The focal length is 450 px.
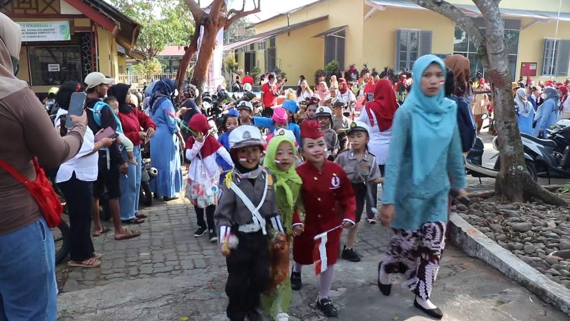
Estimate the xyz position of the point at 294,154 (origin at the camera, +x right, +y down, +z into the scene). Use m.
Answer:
(0.08, -0.04, 3.57)

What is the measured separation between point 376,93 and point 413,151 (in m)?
2.85

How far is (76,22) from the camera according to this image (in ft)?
35.3

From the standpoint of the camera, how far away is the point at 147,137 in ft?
20.7

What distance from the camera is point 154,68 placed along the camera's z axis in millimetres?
32562

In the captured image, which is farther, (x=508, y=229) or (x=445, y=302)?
(x=508, y=229)

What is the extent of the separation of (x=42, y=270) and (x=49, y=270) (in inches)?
2.2

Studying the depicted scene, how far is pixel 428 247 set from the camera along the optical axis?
360cm

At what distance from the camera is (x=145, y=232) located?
19.1 ft

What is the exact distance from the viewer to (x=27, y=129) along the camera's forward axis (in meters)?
2.14

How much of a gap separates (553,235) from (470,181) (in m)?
3.75

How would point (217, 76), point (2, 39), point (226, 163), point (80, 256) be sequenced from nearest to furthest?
point (2, 39), point (80, 256), point (226, 163), point (217, 76)

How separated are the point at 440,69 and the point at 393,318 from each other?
198 cm

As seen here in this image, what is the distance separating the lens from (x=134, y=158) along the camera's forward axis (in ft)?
19.7

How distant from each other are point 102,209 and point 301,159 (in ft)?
9.96

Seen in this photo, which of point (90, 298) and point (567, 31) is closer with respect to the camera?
point (90, 298)

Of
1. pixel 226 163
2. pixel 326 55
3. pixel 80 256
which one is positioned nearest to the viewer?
pixel 80 256

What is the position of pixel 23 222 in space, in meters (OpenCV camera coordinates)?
(-1.30, 0.31, 2.26)

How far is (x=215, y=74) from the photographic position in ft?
38.3

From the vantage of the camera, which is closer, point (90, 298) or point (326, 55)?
point (90, 298)

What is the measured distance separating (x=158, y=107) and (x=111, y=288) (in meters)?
3.39

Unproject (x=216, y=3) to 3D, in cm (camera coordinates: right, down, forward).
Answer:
(-144, -328, 948)

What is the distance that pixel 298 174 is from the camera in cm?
376
